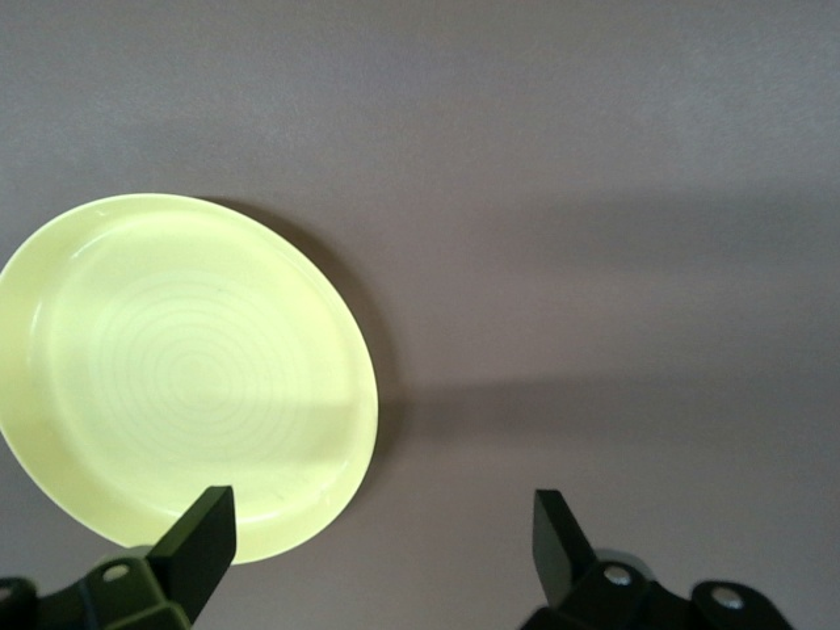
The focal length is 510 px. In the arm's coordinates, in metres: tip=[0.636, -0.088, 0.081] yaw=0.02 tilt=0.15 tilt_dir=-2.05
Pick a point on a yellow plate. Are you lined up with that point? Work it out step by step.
Yellow plate: pixel (181, 357)
Where the gripper would land: (411, 398)
Gap right in the picture ≈ -0.110 m
Gap up in the picture ≈ 0.021 m
Picture right, in the arm's axes = (cos(yaw), sin(yaw)) = (cos(0.02), sin(0.02)) = (1.000, 0.020)
Picture up, in the arm's axes = (-sin(yaw), cos(yaw)) = (-0.020, 1.000)
Move = gap right · picture right + gap up · picture up = -0.110 · (1.000, 0.020) + 0.021 · (-0.020, 1.000) = (-0.110, 0.019) m
New position = tip + move = (0.636, -0.088) + (-0.110, 0.019) = (0.526, -0.069) m
Distance to move = √((-0.110)² + 0.019²) = 0.112 m
Lined up (within 0.02 m)? 0.112 ≥ 0.02, so no
